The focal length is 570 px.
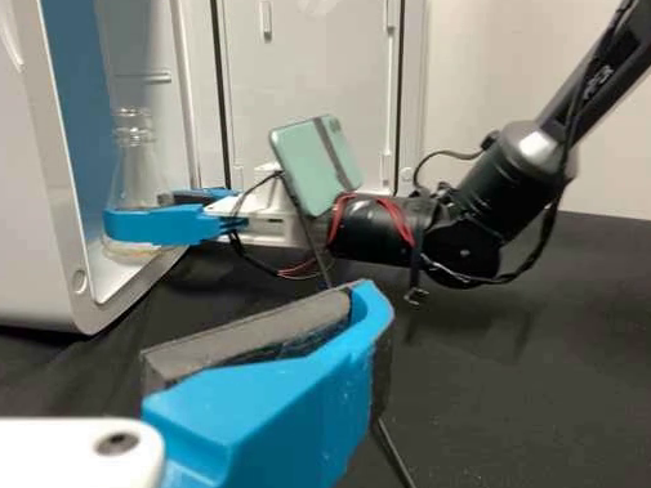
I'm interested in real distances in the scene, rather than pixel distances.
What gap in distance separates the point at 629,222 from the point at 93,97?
0.605 meters

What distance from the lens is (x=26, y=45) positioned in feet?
1.188

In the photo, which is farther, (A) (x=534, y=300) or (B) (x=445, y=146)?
(B) (x=445, y=146)

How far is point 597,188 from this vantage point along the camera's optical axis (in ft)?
2.331

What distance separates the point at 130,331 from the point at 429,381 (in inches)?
9.49

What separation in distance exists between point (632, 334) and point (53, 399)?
430 millimetres

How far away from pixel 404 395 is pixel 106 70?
17.59 inches

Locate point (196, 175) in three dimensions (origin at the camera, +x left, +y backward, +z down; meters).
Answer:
(0.143, -0.629, -0.076)

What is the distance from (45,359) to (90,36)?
32.7 centimetres

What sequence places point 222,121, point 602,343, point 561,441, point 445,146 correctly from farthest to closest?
point 445,146 > point 222,121 > point 602,343 > point 561,441

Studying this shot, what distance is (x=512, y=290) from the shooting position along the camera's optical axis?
534 millimetres

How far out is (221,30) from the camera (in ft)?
1.941

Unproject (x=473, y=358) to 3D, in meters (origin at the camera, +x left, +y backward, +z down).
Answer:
(-0.108, -0.433, 0.084)

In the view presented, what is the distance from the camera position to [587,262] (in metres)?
0.591

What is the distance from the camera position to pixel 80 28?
1.814 feet

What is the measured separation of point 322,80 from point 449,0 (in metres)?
0.201

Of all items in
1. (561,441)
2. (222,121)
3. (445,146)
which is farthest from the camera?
(445,146)

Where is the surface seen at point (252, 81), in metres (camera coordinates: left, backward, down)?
(0.080, -0.618, -0.175)

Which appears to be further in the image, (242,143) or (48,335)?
(242,143)

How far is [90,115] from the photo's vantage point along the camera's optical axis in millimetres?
575

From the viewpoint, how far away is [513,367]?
1.392ft

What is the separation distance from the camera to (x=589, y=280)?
55.2cm

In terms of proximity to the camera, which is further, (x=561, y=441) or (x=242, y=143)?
(x=242, y=143)
